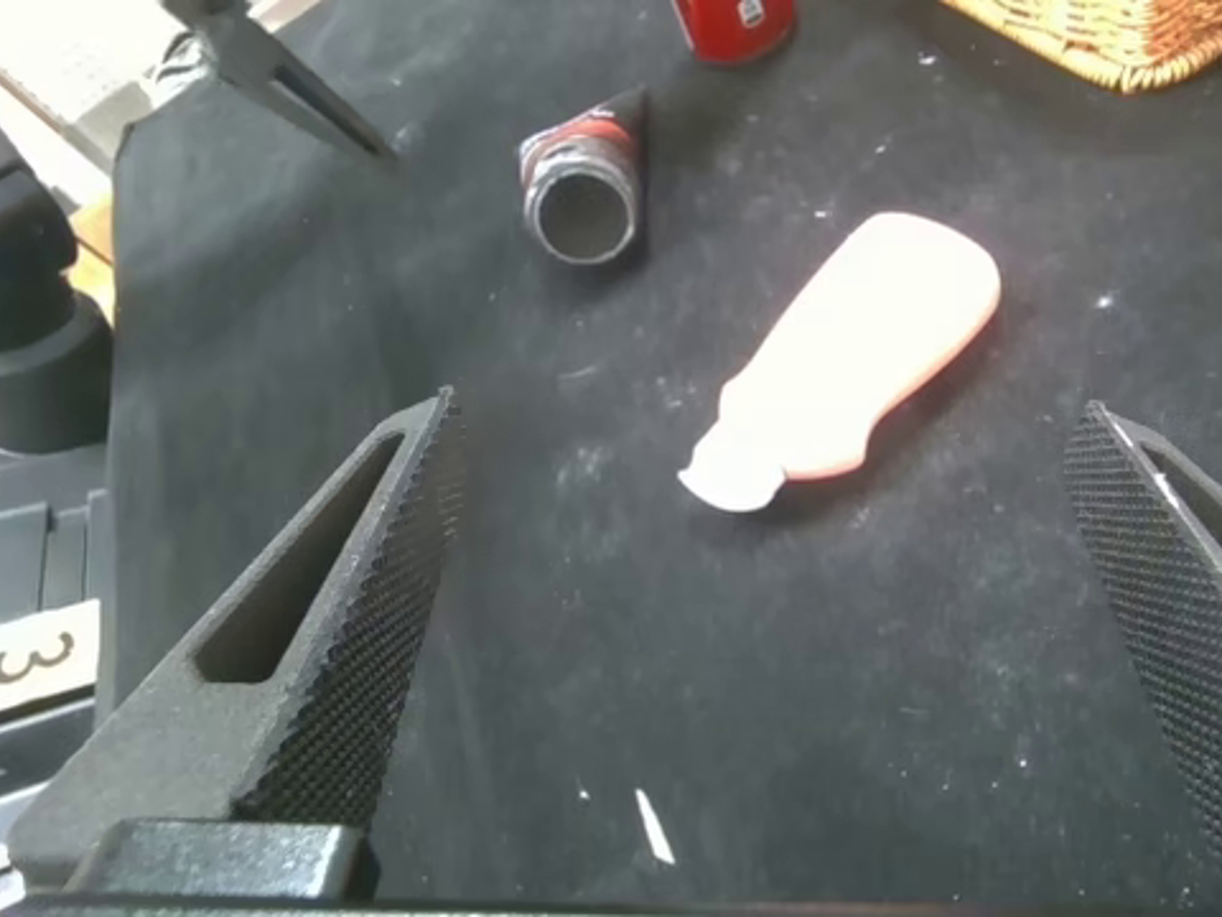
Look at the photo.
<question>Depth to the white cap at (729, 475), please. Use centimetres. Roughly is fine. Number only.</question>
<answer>26</answer>
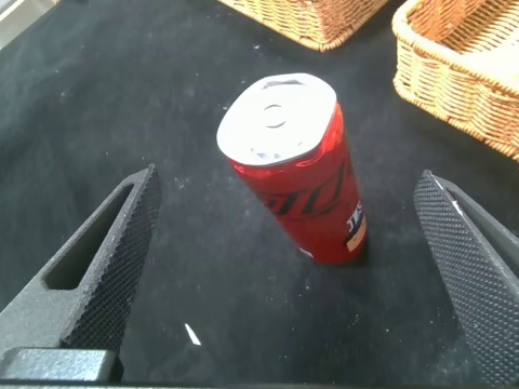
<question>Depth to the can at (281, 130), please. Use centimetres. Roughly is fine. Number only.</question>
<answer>16</answer>
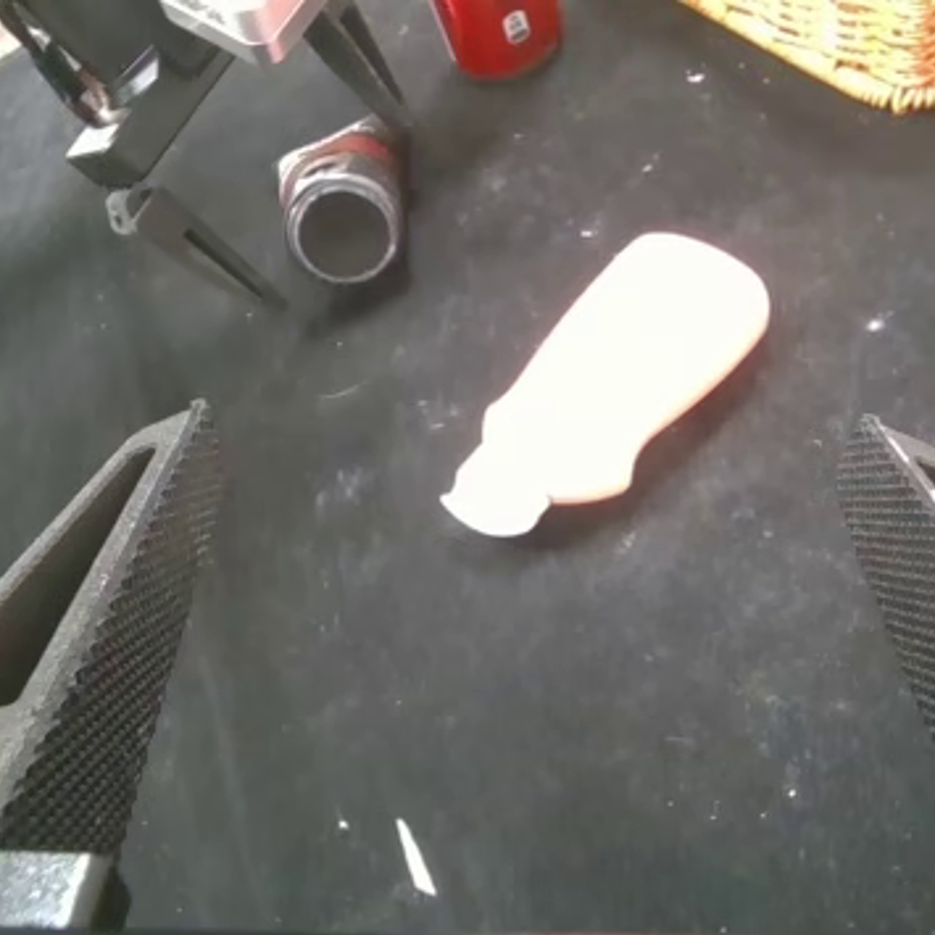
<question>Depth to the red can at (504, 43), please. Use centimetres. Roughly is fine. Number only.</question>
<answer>40</answer>
